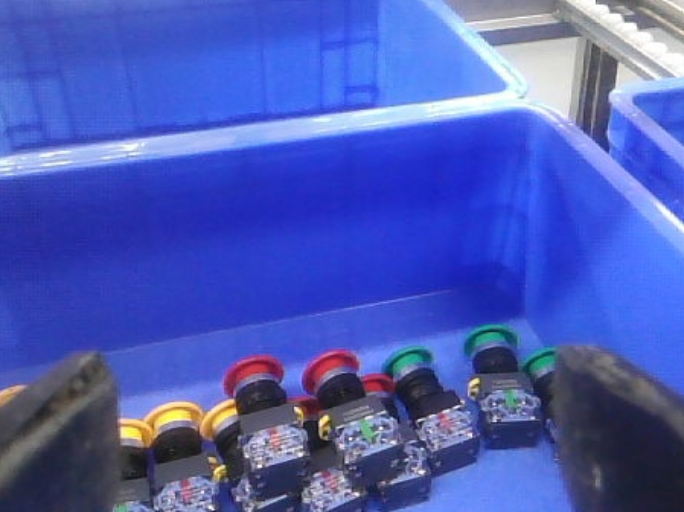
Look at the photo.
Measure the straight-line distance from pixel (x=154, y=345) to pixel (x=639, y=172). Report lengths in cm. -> Somewhere around 35.7 centimetres.
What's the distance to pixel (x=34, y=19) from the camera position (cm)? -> Roughly 69.4 centimetres from the viewpoint.
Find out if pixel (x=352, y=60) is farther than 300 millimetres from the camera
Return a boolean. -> true
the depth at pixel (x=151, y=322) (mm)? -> I'd estimate 532 millimetres.
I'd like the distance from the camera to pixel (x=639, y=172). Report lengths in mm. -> The depth is 502 millimetres.
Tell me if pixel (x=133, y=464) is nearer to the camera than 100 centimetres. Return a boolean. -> true
